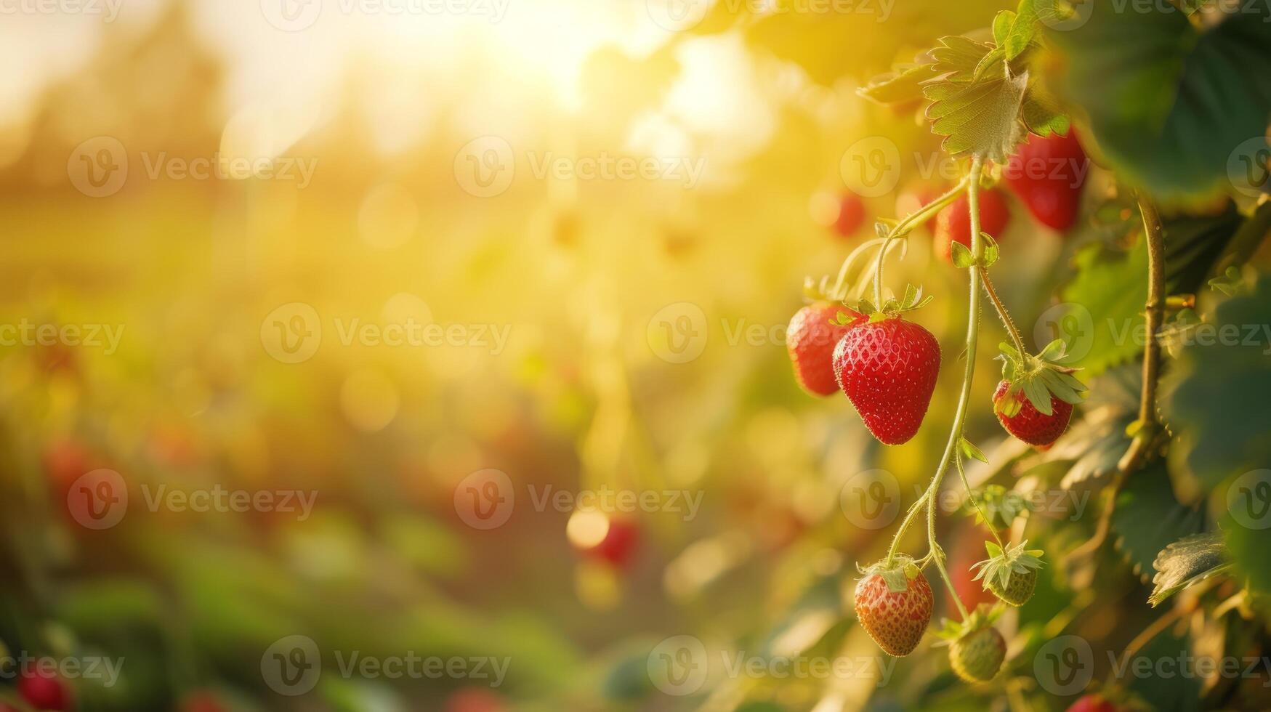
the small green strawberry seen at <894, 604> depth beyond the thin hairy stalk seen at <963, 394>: 1.6 inches
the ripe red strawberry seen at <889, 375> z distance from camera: 11.3 inches
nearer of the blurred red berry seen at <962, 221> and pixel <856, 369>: Pixel <856, 369>
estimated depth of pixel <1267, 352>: 8.7 inches
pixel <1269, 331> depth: 8.6 inches
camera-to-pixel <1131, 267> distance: 13.3 inches
